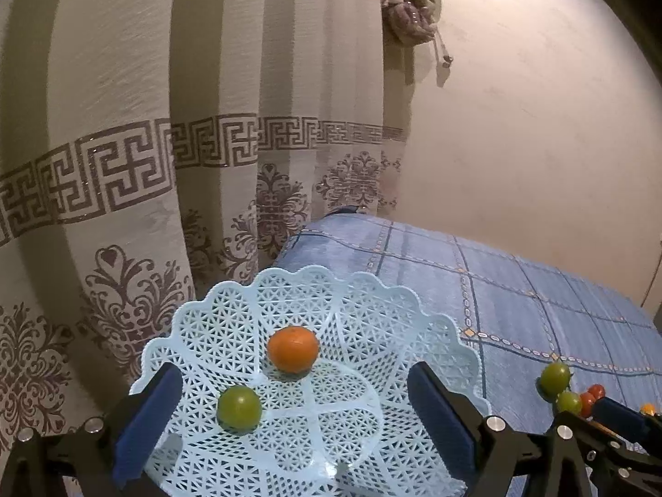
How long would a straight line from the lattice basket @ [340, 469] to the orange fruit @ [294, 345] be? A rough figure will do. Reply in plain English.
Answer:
They're about 9 cm apart.
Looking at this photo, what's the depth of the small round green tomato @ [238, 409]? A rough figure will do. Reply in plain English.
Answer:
Around 17 cm.
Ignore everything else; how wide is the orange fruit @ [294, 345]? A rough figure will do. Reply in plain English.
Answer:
Looks like 4 cm.
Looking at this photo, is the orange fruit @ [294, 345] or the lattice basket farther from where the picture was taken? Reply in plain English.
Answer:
Looks like the orange fruit.
